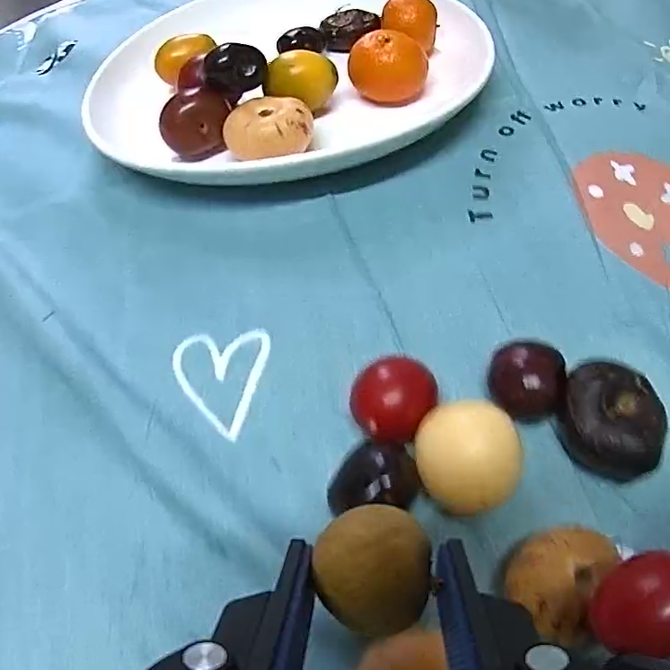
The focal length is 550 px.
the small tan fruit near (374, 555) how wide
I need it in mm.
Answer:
Around 25 mm.
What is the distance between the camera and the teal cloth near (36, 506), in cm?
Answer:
Around 19.6 cm.
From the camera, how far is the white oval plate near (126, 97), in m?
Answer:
Around 0.288 m.
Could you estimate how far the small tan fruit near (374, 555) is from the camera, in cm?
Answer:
Around 10.8 cm.
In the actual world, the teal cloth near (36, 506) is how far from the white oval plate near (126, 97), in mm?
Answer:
Around 260 mm.
